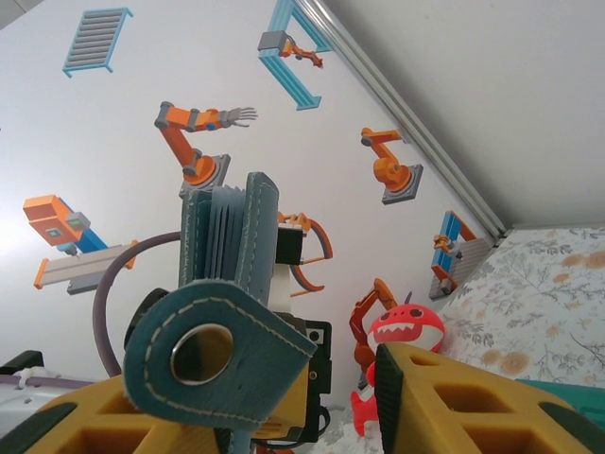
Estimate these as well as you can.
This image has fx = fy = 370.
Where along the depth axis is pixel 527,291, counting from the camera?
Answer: Approximately 23.3 in
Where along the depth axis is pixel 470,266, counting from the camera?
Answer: Approximately 33.4 in
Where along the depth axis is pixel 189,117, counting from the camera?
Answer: Approximately 28.8 in
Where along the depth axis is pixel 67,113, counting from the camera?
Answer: Approximately 27.1 in
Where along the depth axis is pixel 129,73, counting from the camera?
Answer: Approximately 28.1 in
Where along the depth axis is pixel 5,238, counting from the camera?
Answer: Approximately 25.8 in
